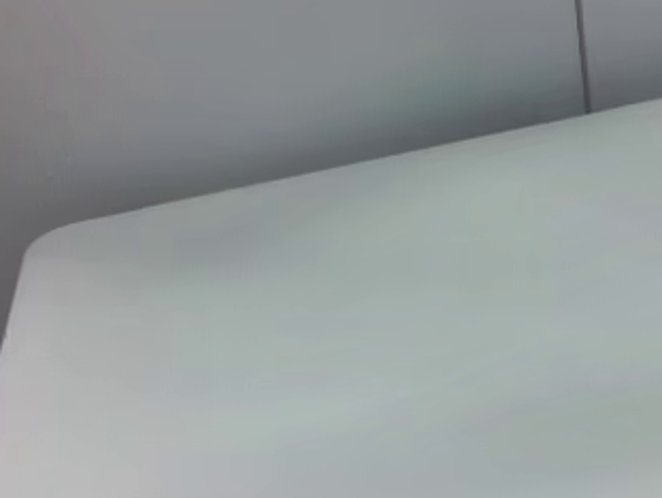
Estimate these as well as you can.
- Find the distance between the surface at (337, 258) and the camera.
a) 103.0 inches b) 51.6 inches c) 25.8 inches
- c
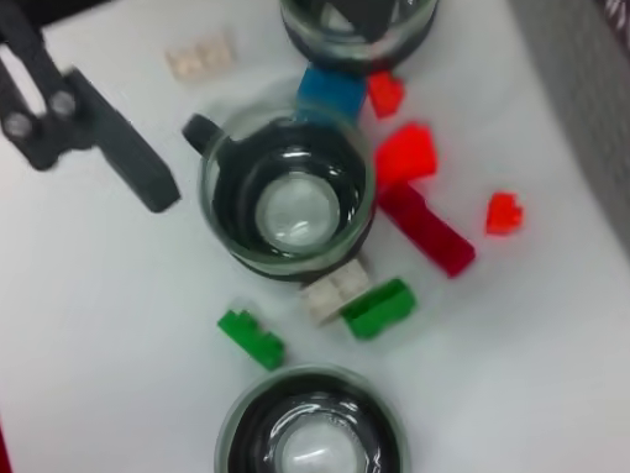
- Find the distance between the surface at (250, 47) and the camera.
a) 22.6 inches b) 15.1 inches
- b
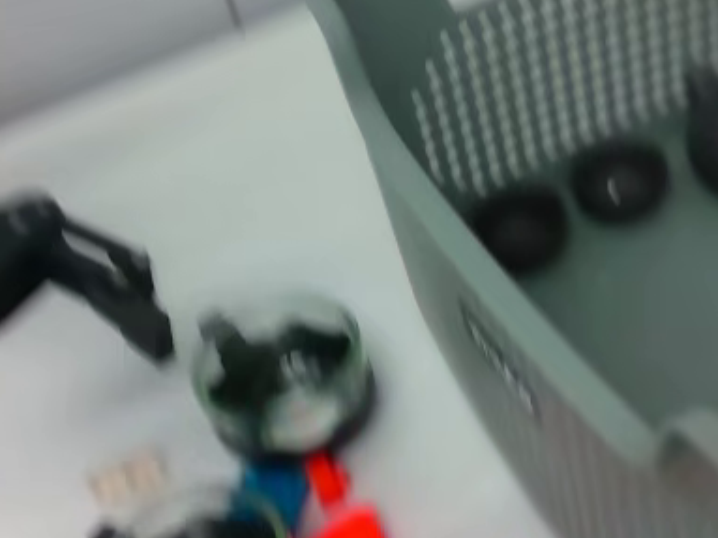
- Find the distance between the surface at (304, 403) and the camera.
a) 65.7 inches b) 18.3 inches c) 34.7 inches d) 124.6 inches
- b
